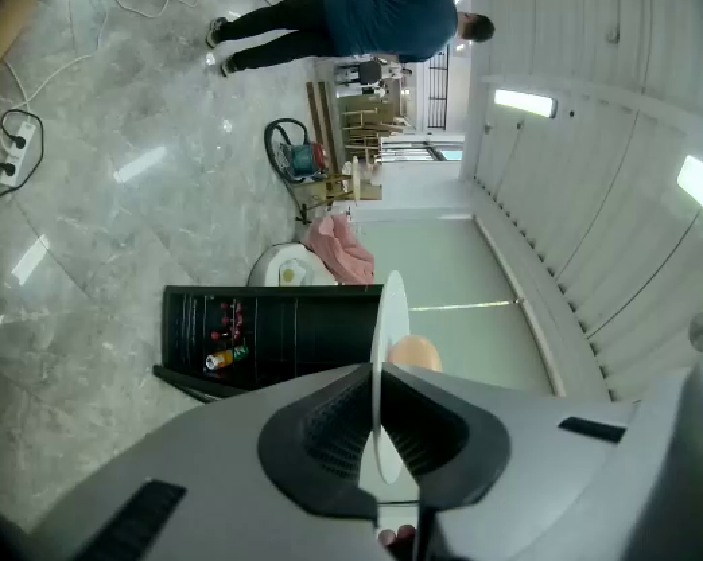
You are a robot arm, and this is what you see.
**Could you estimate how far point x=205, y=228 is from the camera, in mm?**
1022 mm from the camera.

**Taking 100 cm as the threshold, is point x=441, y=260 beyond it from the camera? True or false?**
true

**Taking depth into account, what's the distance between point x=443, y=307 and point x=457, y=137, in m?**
Around 4.368 m.

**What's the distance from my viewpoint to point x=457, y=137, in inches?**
That's 149.1 in.

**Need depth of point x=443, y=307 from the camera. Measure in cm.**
201.7 cm or so.

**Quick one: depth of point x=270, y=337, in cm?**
Approximately 93.0 cm.

